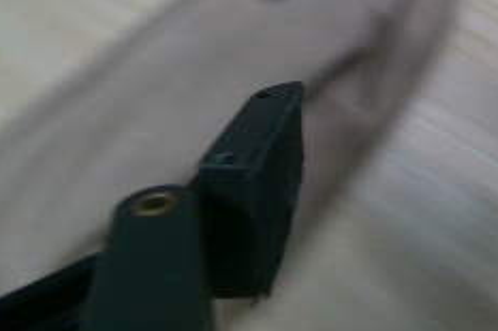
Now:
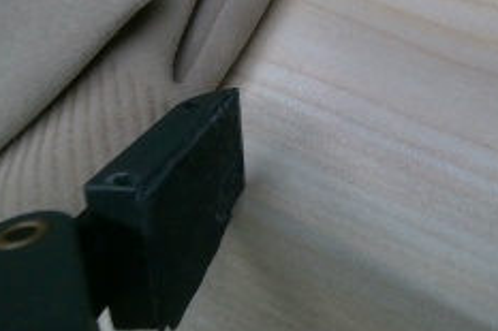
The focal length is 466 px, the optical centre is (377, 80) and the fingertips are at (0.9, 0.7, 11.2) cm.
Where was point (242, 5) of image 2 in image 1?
[414, 49]
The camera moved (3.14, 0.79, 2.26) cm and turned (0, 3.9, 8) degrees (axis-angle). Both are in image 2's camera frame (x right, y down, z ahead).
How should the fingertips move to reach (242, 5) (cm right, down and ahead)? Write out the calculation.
Same point in image 1: (414, 49)
Lens distortion: small
With the camera's turn undone = (414, 49) rotated by (0, -3.9, -8) degrees = (378, 46)
Parallax in x = 378 - 242 = 136 px
Pixels from centre = 378 - 377 = 1 px
Depth = (focal length * move right - pixels from centre * move ahead) / parallax = (466 * 3.14 - 1 * 2.26) / 136 = (1463.24 - 2.26) / 136 = 1460.98 / 136 = 10.7 cm
Right of the camera = (x - centre x) * depth / focal length = (242 - 377) * 10.7 / 466 = -3.1 cm
Down from the camera = (y - centre y) * depth / focal length = (5 - 80) * 10.7 / 466 = -1.7 cm
From the fingertips = (right, down, depth) - fingertips = (-3.1, -1.7, 10.7) - (0.9, 0.7, 11.2) = (-4.0, -2.4, -0.5) cm
If I closed now, would that point be between the fingertips? no
